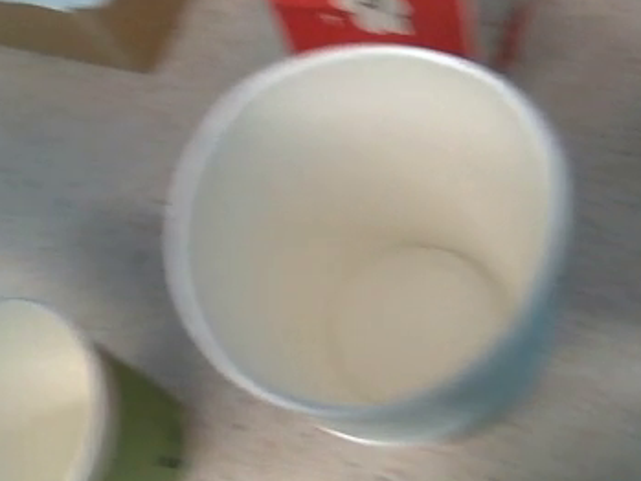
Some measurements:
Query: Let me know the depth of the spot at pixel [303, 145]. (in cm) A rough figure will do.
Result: It's roughly 19 cm from the lens.
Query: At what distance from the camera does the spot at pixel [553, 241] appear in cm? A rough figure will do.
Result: Looks like 15 cm.
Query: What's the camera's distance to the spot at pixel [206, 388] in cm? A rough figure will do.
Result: Close to 34 cm.
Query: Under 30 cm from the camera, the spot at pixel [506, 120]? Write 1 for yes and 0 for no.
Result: 1
